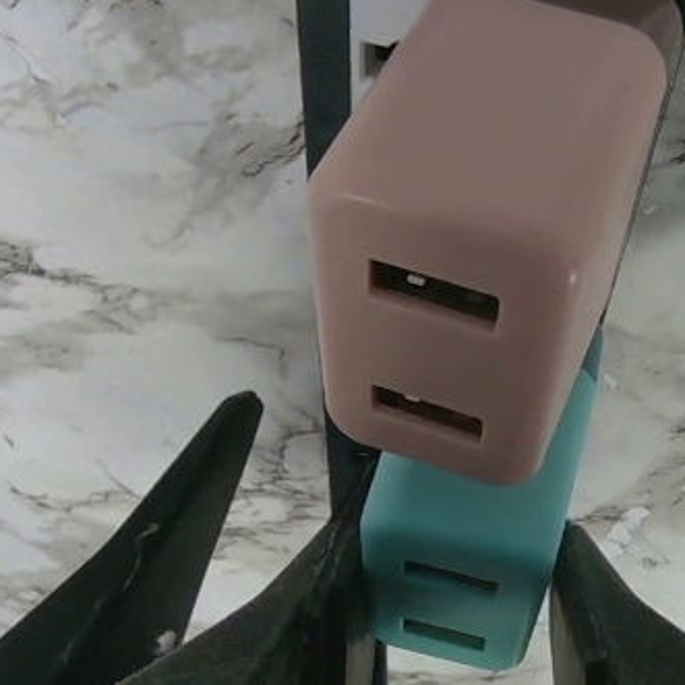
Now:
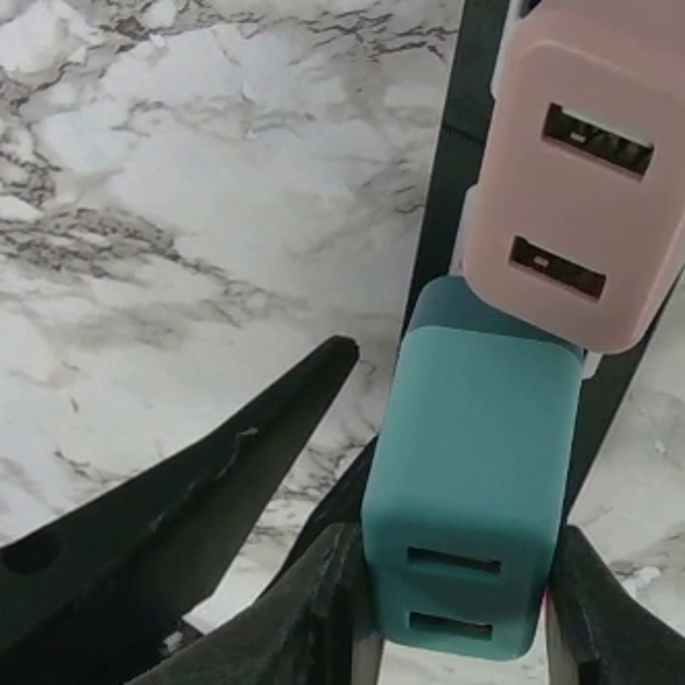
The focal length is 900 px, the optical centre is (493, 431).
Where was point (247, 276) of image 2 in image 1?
[119, 278]
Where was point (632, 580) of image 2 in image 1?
[621, 524]
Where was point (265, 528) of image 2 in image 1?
[236, 530]
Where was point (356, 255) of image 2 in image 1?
[220, 233]
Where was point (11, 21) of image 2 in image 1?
out of view
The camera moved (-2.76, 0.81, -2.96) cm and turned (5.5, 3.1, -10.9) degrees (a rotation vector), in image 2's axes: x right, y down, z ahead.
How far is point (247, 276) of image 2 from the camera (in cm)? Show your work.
In image 1: (119, 278)
Lens distortion: small
With the camera's turn undone = (119, 278) rotated by (-5.5, -3.1, 10.9) degrees = (95, 290)
Shift in x = 95 - 247 = -152 px
Pixels from centre = 95 - 493 = -398 px
Depth = (focal length * move right - pixels from centre * move ahead) / shift = (900 * (-2.76) - (-398) * (-2.96)) / (-152) = (-2484 - 1178.08) / (-152) = -3662.08 / (-152) = 24.1 cm
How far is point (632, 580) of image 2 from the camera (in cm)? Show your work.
In image 1: (621, 524)
Lens distortion: small
With the camera's turn undone = (621, 524) rotated by (-5.5, -3.1, 10.9) degrees = (545, 629)
Shift in x = 545 - 632 = -87 px
Pixels from centre = 545 - 493 = 52 px
Depth = (focal length * move right - pixels from centre * move ahead) / shift = (900 * (-2.76) - 52 * (-2.96)) / (-87) = (-2484 - (-153.92)) / (-87) = -2330.08 / (-87) = 26.8 cm
